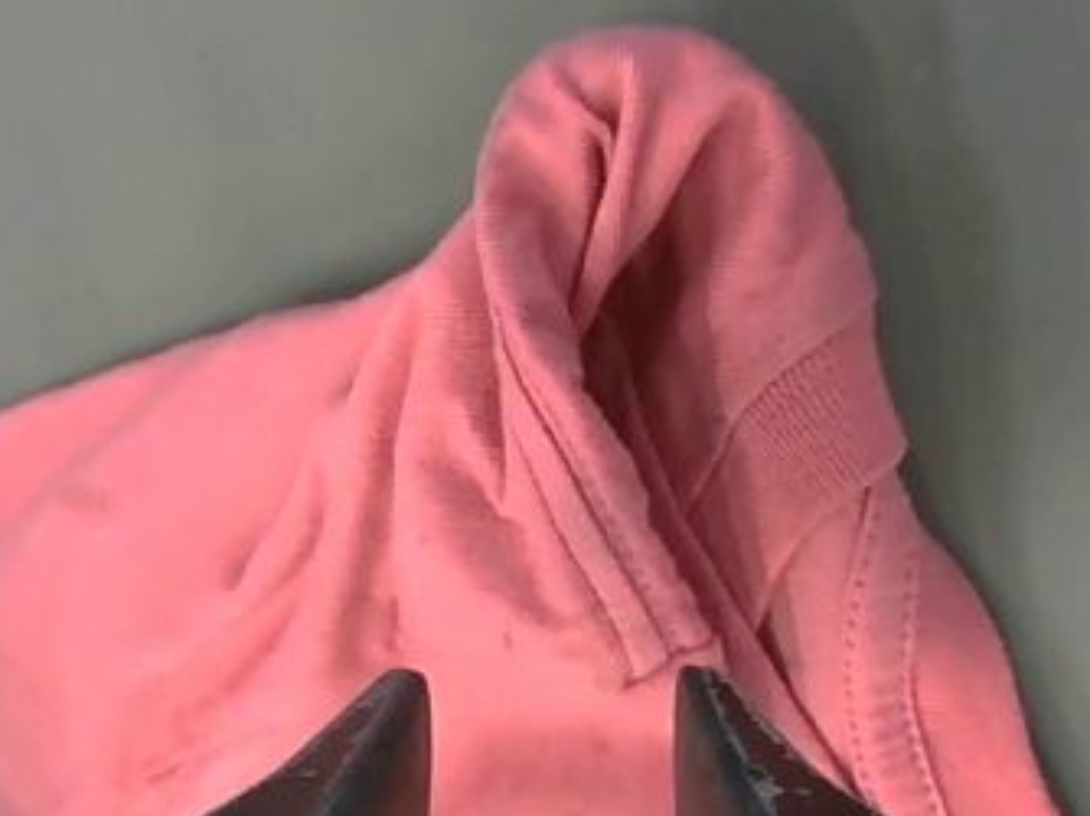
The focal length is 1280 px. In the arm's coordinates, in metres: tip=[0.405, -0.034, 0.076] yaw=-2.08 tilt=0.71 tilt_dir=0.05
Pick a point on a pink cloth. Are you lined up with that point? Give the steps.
Pink cloth: at (569, 465)
Where the gripper would land, going straight down: (627, 628)
Gap right in the image ~ -0.007 m
Gap up in the image ~ 0.021 m
Image right, in the arm's axes = (cos(yaw), sin(yaw)) = (cos(-2.08), sin(-2.08)) = (-0.487, -0.873)
Image up, in the arm's axes = (-sin(yaw), cos(yaw)) = (0.873, -0.487)
Move = gap right * image right + gap up * image up = -0.007 * (-0.487, -0.873) + 0.021 * (0.873, -0.487) = (0.022, -0.004) m
Target = tip + move = (0.405, -0.034) + (0.022, -0.004) = (0.427, -0.038) m
Length of the move = sqrt(0.022**2 + (-0.004)**2) = 0.022 m
Lined up (within 0.02 m)? 0.022 >= 0.02, so no
